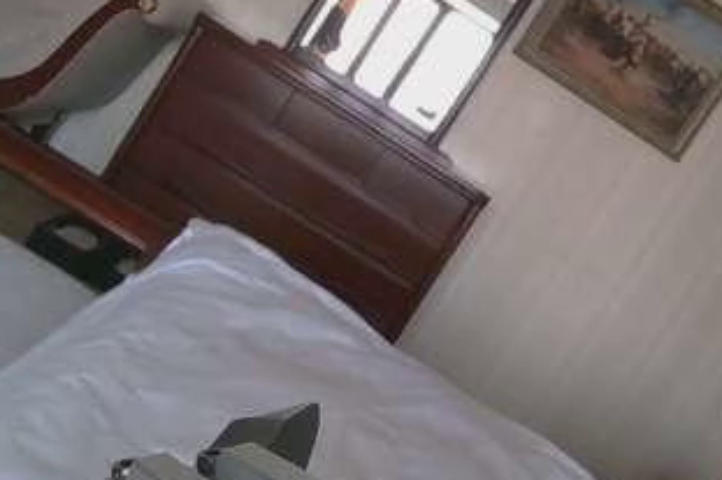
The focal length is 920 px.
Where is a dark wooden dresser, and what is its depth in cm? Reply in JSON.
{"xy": [251, 142], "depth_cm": 306.6}
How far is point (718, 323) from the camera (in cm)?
374.3
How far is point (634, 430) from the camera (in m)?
3.766
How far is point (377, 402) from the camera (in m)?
1.343
